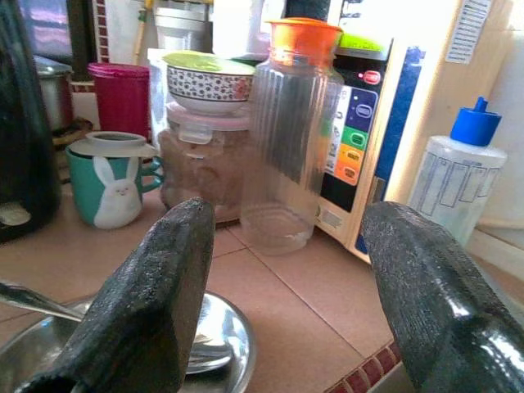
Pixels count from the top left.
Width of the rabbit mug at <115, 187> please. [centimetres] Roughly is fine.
It's about 10 centimetres across.

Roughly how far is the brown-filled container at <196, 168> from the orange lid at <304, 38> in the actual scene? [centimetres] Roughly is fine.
approx 18 centimetres

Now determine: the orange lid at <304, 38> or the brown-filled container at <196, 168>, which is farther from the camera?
The brown-filled container, I'd say.

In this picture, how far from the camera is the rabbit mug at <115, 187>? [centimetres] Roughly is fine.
Depth: 37 centimetres.

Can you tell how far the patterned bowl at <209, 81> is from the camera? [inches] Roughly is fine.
Looks like 14 inches.

